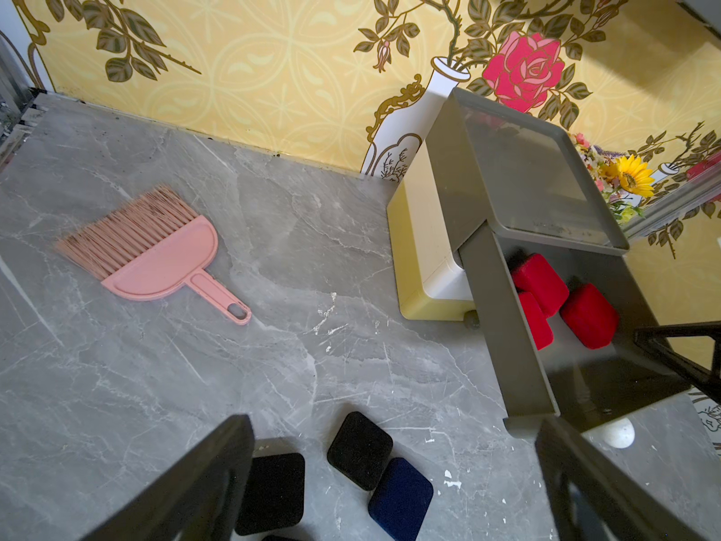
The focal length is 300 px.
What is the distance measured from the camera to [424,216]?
38.8cm

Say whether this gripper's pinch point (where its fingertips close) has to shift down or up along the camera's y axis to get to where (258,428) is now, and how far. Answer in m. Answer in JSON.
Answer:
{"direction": "down", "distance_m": 0.104}

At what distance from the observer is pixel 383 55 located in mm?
401

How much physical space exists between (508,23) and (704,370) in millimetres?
422

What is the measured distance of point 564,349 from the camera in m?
0.309

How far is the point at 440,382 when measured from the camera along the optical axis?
40.9 cm

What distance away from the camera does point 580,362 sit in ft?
1.009

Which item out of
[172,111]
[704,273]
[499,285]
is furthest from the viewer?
[704,273]

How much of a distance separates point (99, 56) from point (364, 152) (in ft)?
1.177

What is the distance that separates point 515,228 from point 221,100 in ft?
1.420

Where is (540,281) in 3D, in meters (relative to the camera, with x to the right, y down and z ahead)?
(0.192, 0.011, 0.304)

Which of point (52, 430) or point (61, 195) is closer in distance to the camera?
point (52, 430)

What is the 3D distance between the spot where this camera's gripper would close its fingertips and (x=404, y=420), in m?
0.307

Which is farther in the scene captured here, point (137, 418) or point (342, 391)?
point (342, 391)

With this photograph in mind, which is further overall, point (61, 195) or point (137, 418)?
point (61, 195)

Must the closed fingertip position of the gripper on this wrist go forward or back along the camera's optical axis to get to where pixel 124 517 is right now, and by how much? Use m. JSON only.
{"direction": "back", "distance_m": 0.029}

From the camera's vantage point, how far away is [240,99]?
17.68 inches

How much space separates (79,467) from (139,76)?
16.58 inches

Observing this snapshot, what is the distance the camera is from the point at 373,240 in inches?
19.08

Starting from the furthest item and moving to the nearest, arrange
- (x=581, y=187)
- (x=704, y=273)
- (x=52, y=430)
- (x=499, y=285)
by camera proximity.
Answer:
(x=704, y=273) → (x=581, y=187) → (x=52, y=430) → (x=499, y=285)

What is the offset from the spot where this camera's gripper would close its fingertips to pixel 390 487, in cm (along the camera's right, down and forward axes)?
(2.3, 16.1, 22.0)

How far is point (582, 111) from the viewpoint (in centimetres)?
47.3

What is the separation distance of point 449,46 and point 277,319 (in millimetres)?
405

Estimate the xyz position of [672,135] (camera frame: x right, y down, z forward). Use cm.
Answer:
(59.5, -24.0, 51.2)

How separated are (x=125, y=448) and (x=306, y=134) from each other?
1.405 feet

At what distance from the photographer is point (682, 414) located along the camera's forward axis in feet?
1.727

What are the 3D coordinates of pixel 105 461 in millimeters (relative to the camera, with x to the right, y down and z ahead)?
(-216, 152, 285)
